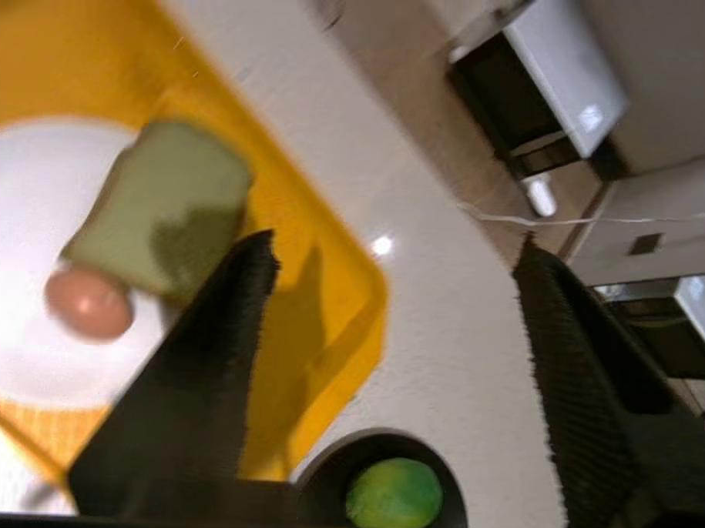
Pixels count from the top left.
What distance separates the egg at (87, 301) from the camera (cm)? 32.0 centimetres
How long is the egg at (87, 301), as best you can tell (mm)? 59 millimetres
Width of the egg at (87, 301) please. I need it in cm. 4.2 centimetres
